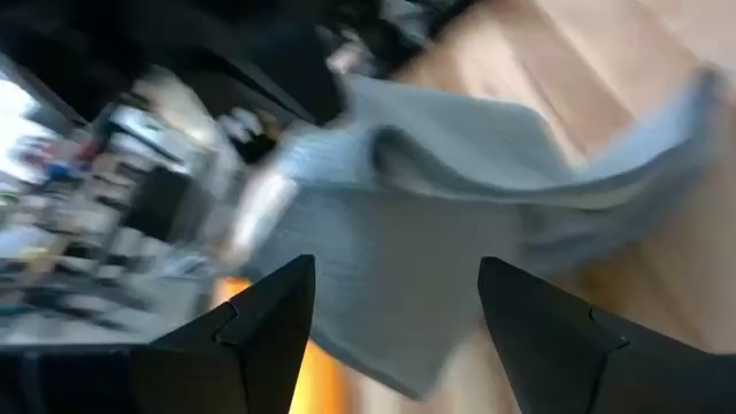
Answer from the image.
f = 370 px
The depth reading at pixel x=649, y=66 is 26.7 cm.
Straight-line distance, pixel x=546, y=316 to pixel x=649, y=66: 28.6 cm.
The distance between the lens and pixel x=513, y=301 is 8.4 cm.
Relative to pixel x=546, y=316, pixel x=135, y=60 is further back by 7.6 cm.
